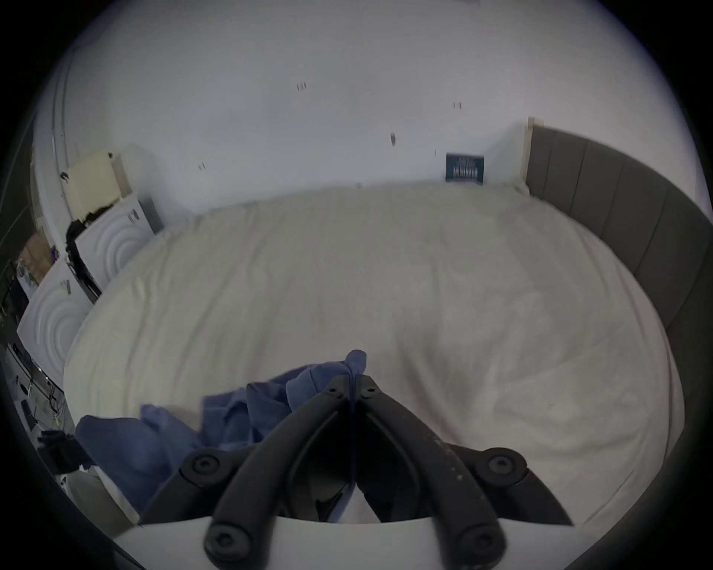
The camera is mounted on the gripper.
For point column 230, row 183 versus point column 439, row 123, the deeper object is point column 230, row 183.
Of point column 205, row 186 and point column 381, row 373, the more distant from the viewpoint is point column 205, row 186.
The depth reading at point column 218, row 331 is 32 cm.
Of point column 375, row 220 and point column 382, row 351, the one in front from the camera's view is point column 382, row 351.
